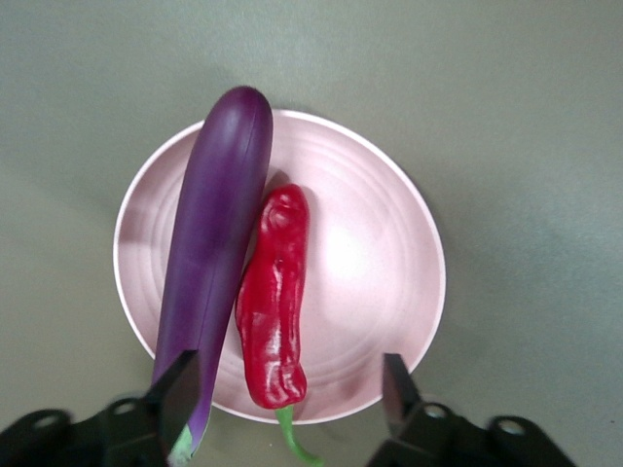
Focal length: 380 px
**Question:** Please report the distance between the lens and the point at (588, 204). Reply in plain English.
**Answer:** The distance from the camera to the point at (588, 204) is 21.0 centimetres.

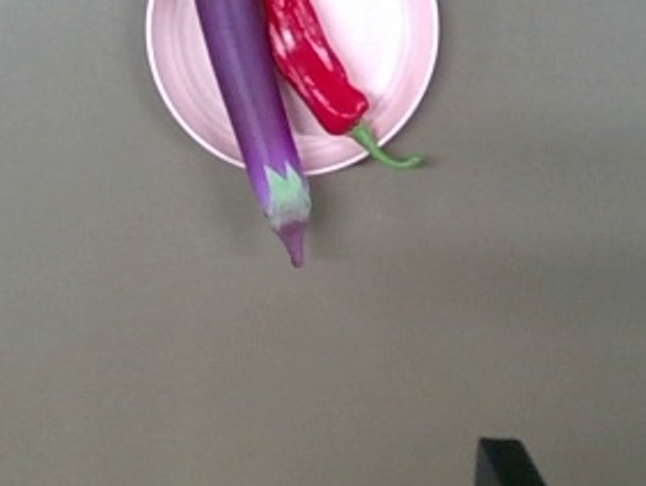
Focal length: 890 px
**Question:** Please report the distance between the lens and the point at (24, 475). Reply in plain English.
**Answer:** The distance from the camera to the point at (24, 475) is 69.8 centimetres.

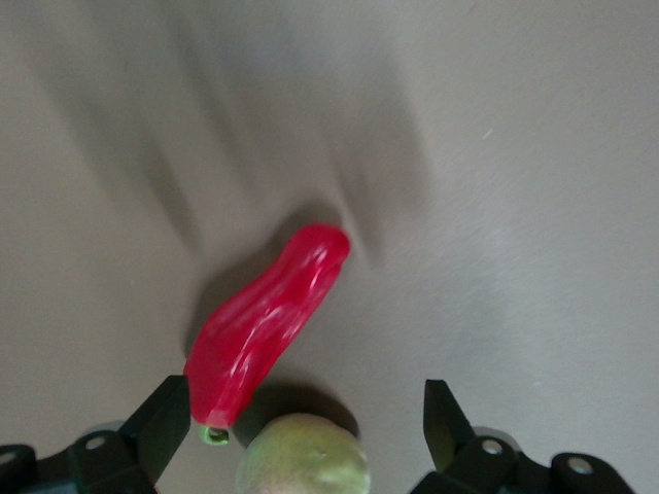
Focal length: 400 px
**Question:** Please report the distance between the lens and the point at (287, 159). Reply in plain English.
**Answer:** The distance from the camera to the point at (287, 159) is 18.7 centimetres.

